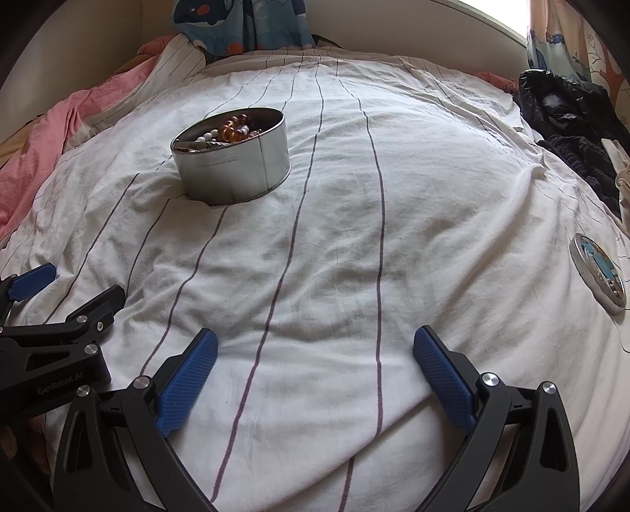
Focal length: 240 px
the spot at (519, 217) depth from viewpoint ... 0.145m
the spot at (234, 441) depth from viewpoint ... 0.070m
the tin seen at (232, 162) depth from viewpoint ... 0.146m
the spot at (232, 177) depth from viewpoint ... 0.155m
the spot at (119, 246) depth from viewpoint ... 0.135m
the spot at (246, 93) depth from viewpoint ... 0.378m
